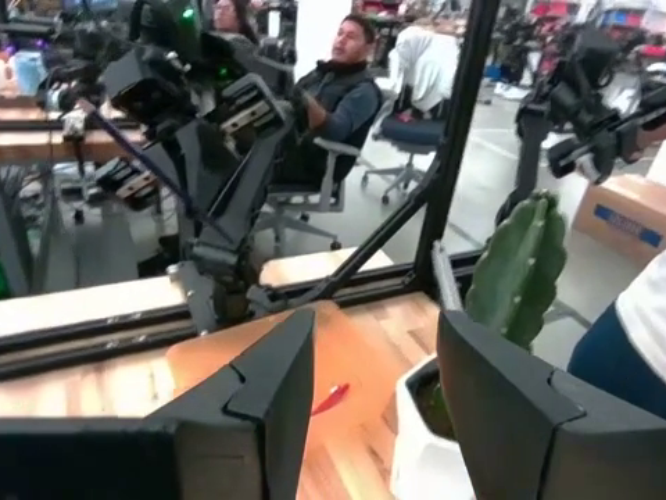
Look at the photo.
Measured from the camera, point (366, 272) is 874 millimeters away.
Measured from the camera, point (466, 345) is 85 millimeters away.
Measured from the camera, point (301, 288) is 791 millimeters away.
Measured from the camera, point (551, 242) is 360 millimeters away.
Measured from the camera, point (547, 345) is 2180 millimeters away.
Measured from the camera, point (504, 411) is 72 millimeters away.
